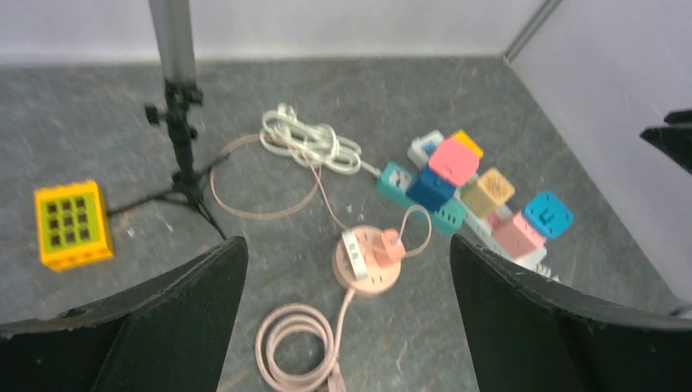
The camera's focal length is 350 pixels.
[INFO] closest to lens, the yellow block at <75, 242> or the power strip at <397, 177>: the yellow block
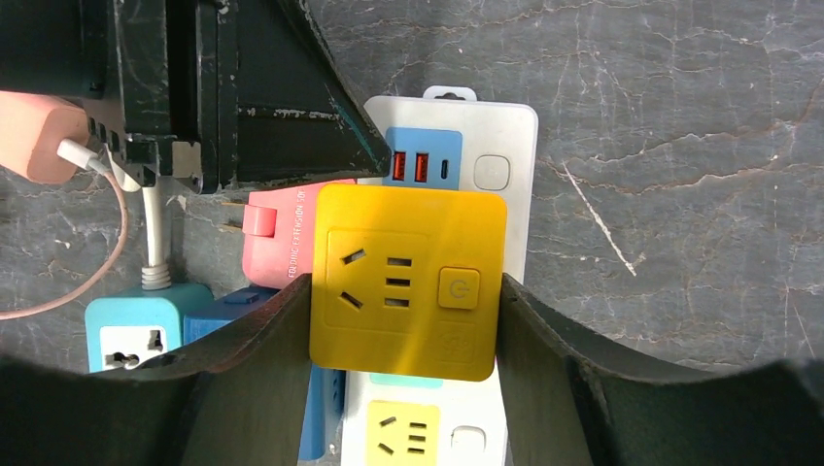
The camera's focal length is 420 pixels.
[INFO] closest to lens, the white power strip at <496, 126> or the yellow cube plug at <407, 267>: the yellow cube plug
